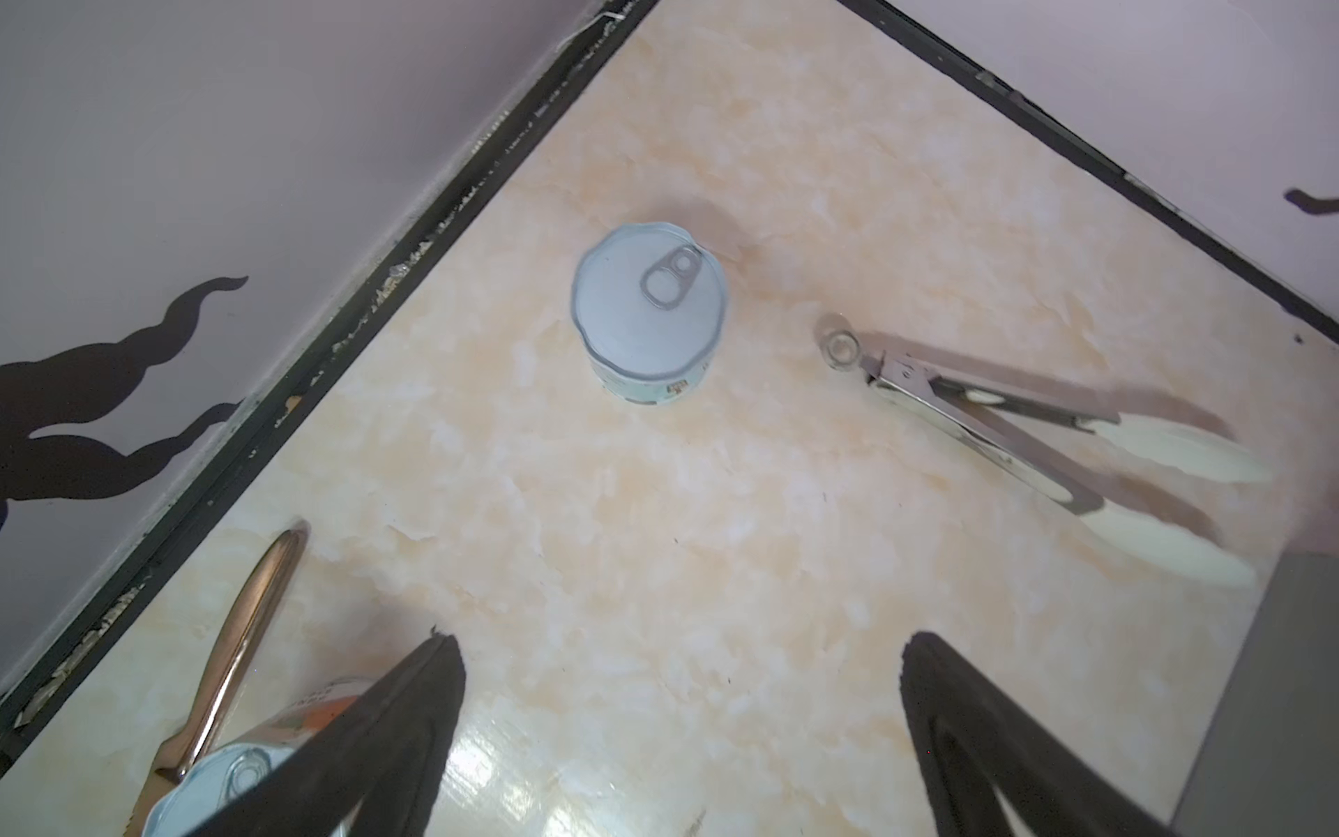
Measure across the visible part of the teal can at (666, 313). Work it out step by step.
Actual span ≈ 7.1 cm
Edge pixels: (572, 313), (725, 313)
Span in the image = 725 − 572 = 153 px
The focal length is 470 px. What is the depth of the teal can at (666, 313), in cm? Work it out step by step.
Depth = focal length × actual span ÷ span in the image = 470 × 7.1 ÷ 153 = 21.8 cm
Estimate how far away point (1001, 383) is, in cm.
27.6
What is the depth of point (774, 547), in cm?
26.2
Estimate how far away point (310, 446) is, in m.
0.26
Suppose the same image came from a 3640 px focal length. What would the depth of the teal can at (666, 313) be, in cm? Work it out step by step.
Depth = focal length × actual span ÷ span in the image = 3640 × 7.1 ÷ 153 = 168.9 cm
